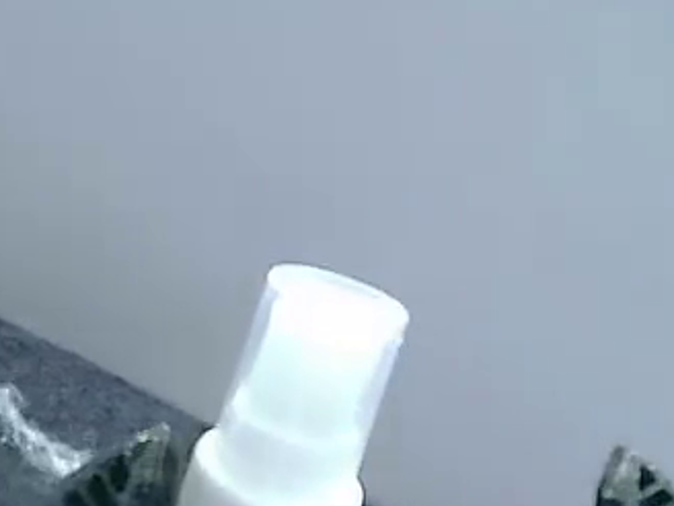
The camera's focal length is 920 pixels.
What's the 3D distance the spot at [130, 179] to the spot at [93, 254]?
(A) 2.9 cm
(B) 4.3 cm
(A)
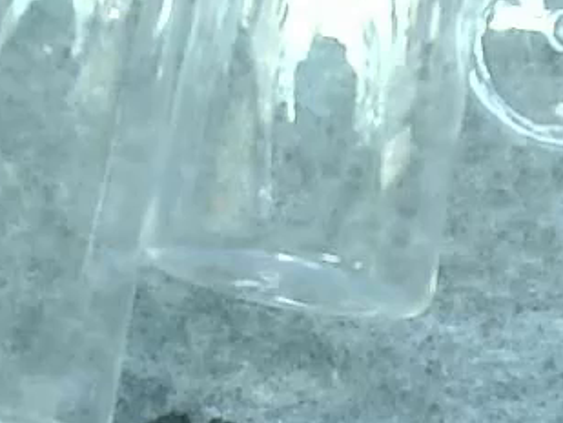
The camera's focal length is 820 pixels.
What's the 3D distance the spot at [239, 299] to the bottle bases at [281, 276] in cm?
0.8 cm
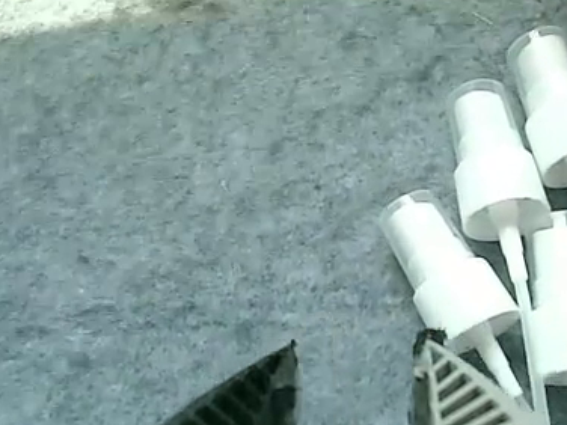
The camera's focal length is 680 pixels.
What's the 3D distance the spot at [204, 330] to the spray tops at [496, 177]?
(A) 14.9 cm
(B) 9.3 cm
(B)
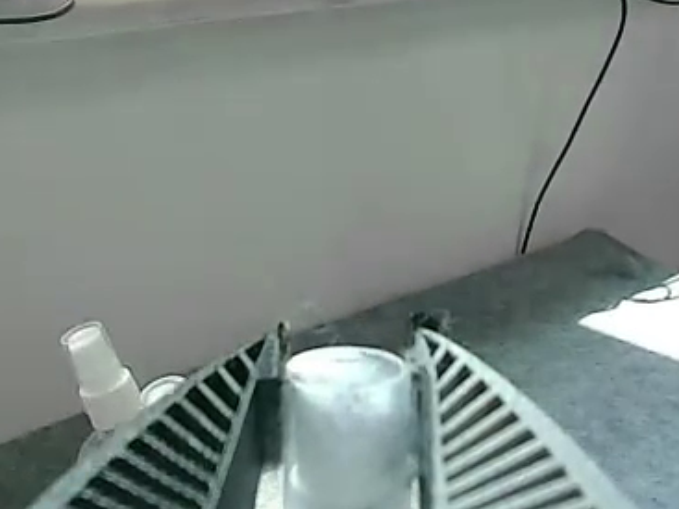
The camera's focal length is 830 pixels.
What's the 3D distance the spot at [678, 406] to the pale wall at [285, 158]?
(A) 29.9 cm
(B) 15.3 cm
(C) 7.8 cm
(A)
